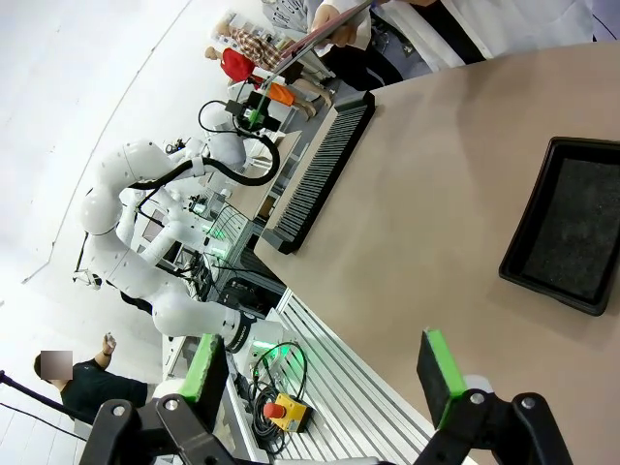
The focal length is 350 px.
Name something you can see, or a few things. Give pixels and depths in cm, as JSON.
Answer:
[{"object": "tray", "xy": [572, 237], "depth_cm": 29.9}]

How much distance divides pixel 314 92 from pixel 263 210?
2.792 meters

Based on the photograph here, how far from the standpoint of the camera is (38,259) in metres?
4.179

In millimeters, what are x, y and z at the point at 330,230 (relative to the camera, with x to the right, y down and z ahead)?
(43, -21, 785)

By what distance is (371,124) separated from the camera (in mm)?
849

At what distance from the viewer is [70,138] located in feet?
13.408

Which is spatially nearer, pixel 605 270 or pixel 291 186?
pixel 605 270

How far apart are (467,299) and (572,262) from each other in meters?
0.144

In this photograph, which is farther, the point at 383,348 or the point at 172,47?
the point at 172,47

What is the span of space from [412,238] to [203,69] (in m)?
4.981

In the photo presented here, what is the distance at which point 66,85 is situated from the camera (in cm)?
384.5

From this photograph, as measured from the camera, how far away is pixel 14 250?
152.16 inches

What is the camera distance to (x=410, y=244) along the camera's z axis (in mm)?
542

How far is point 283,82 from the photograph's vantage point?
404.9 cm

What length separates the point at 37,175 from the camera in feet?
13.184

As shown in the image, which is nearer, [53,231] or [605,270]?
[605,270]

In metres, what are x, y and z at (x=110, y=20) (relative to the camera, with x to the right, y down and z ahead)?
(-2.944, -3.207, 3.792)

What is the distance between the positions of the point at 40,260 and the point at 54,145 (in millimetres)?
1742
